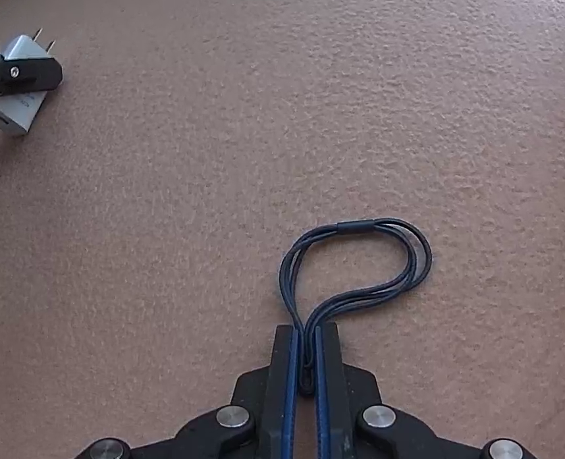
point (141, 443) depth estimate: 12 cm
point (53, 191) distance to camera: 17 cm
distance point (385, 141) to point (186, 414): 12 cm
lens-to-point (385, 141) distance: 15 cm
lens-to-point (14, 365) distance: 14 cm
distance point (554, 253) to point (14, 365): 22 cm
point (186, 414) z-depth: 12 cm
